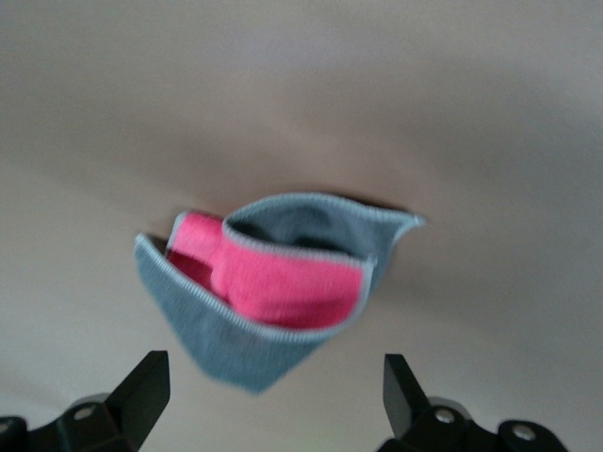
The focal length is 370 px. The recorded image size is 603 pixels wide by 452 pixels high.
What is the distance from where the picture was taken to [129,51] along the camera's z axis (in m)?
0.210

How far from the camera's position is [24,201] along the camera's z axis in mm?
290

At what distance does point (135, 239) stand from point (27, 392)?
1.082ft

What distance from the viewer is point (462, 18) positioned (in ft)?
0.552

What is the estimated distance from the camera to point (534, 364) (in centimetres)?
26.1

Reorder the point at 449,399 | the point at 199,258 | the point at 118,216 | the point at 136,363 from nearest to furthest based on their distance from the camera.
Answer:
the point at 199,258
the point at 118,216
the point at 449,399
the point at 136,363

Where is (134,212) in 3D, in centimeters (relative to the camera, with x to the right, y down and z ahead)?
(-12.6, -1.1, 27.0)

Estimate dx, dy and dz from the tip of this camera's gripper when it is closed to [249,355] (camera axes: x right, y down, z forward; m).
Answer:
(-0.024, 0.022, 0.070)

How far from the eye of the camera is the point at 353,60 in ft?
0.614

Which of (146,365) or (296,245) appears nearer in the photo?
(146,365)

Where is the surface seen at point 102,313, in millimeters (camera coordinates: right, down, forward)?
(-189, 80, 338)

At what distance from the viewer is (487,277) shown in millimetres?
233

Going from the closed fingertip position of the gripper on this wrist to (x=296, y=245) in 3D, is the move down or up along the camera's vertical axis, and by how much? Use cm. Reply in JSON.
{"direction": "up", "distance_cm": 4.8}

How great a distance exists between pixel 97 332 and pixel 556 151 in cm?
40.2

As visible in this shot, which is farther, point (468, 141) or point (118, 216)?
point (118, 216)

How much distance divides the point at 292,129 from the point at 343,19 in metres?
0.063

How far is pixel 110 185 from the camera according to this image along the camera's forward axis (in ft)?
0.858

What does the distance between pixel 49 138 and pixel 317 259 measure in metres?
0.206

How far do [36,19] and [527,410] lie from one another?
43.4cm

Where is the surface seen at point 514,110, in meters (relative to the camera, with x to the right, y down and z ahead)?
(0.107, -0.059, 0.183)

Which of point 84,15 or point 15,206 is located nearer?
point 84,15

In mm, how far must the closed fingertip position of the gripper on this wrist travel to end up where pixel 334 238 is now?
92

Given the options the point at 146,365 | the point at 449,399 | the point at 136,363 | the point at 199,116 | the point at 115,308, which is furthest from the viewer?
the point at 136,363

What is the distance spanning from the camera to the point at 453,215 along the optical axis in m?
0.217

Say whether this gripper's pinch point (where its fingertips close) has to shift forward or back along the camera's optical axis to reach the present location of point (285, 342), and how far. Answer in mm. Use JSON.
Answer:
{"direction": "forward", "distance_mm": 64}

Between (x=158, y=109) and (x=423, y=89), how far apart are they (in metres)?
0.156

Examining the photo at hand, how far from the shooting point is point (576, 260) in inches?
8.48
